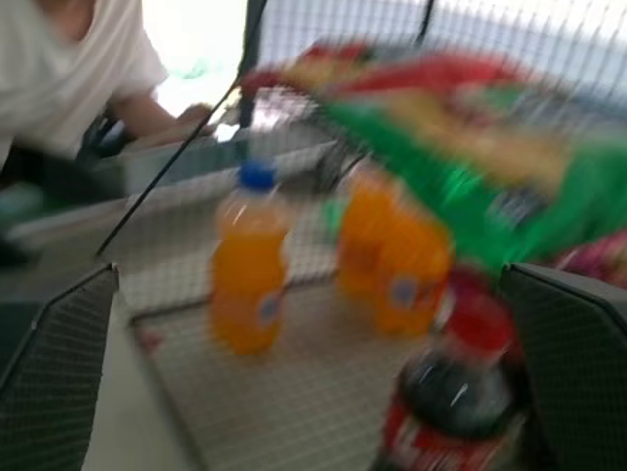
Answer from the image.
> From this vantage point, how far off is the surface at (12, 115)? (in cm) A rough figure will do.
It's 78 centimetres away.
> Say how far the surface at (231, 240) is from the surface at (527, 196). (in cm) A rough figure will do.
Looks like 26 centimetres.
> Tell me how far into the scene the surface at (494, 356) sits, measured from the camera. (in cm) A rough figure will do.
The depth is 29 centimetres.
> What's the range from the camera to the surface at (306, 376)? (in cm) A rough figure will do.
45 centimetres.
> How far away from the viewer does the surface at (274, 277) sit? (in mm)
Depth: 438 millimetres.
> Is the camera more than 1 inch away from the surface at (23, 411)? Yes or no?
Yes.
